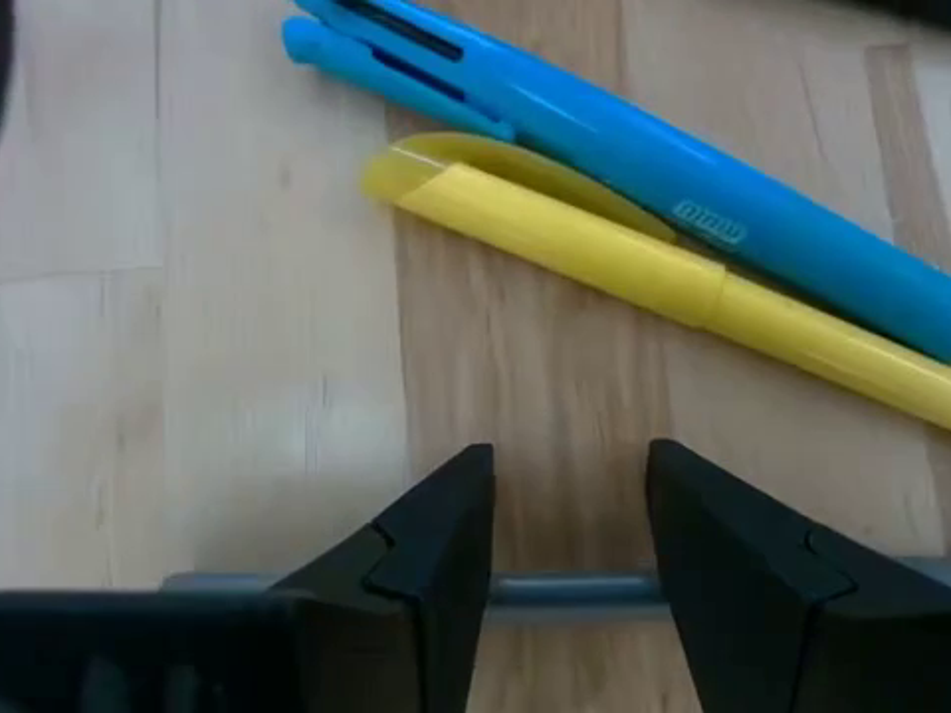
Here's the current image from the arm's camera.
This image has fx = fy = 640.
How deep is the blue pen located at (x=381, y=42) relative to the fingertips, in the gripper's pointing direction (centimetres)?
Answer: 2.4 centimeters or so.
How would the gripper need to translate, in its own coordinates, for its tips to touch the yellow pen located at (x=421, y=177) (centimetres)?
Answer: It needs 2.6 centimeters to the left, 4.8 centimeters up and 1.6 centimeters forward.
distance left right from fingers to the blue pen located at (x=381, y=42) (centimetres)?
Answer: 3.3 centimeters to the left, approximately.
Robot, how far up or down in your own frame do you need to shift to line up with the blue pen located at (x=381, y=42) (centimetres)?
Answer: 7.0 centimeters up in the tool frame.
